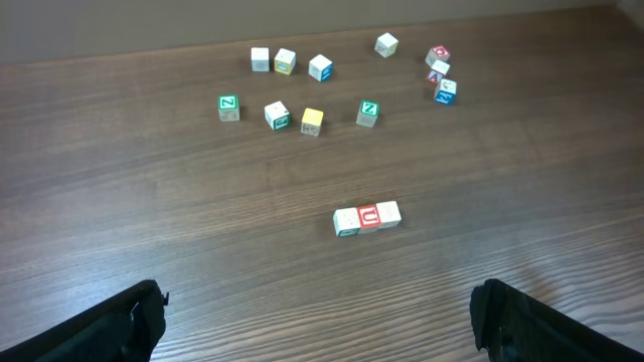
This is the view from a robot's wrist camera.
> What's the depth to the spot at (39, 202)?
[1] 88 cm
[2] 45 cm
2
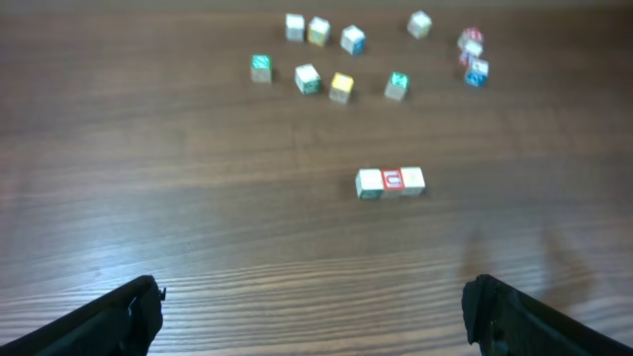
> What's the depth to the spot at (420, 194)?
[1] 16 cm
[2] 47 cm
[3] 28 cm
2
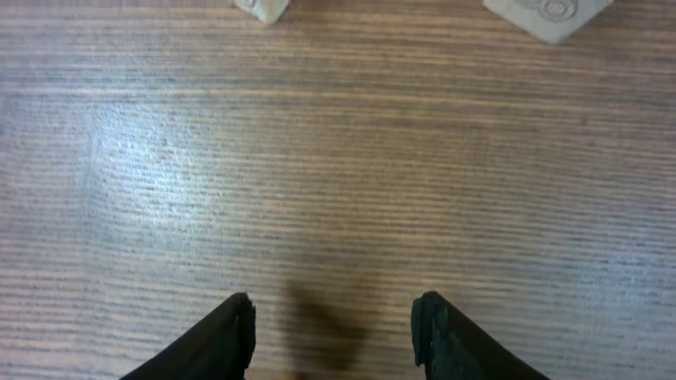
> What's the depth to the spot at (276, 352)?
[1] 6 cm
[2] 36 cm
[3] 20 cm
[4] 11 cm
4
